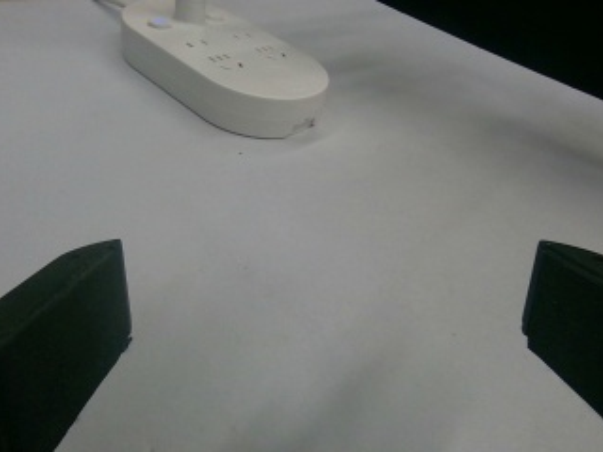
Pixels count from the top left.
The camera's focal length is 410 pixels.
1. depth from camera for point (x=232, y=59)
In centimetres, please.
~27.9 cm
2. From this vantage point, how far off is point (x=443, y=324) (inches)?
~7.6 in
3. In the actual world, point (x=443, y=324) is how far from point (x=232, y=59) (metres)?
~0.215 m
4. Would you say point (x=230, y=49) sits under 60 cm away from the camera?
yes
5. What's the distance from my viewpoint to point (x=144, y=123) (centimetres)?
~25.5 cm
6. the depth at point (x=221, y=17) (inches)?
~13.1 in
